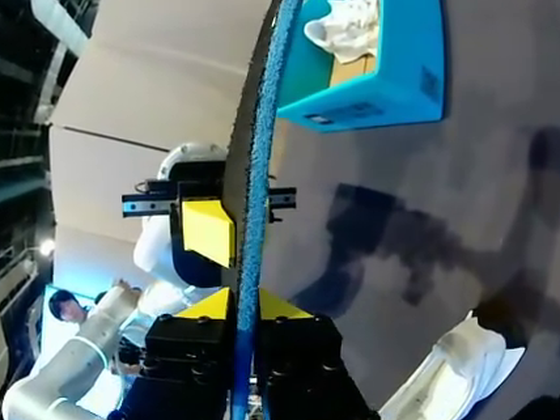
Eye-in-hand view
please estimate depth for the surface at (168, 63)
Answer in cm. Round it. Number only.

144

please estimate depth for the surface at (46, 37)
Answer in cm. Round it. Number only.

302

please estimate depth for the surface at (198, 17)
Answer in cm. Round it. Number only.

136

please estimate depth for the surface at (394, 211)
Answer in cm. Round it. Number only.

41

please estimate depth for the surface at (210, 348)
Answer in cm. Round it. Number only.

7

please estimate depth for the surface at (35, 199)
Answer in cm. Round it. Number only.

432

